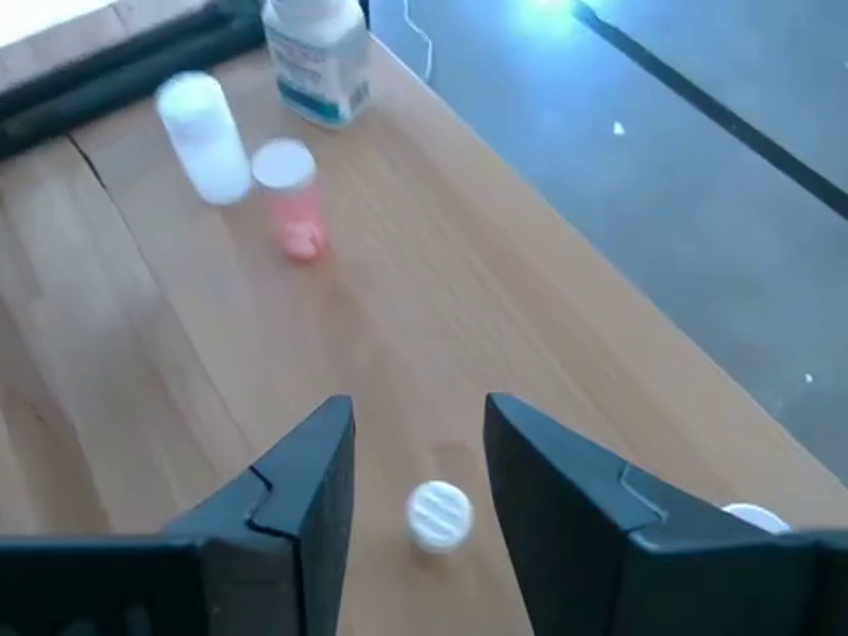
Query: The white bottle located at (195, 113) doesn't move, so does the white cap located at (439, 506) have to travel farther from the camera or closer to the camera to get to it?
Result: farther
Query: Taking the white cap located at (439, 506) as the fixed target, in which direction, right or left, must the white bottle located at (195, 113) travel within the frame?
Result: right
Query: Taking the white bottle located at (195, 113) as the starting point, is the white cap located at (439, 506) up or down in the frame?
Result: down
